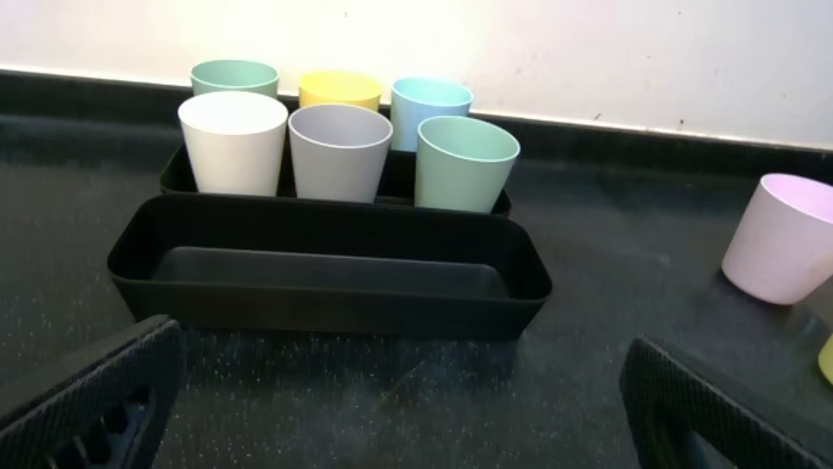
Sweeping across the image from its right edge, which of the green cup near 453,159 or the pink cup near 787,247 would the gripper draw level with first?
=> The pink cup.
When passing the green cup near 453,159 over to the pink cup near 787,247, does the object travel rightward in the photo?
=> Yes.
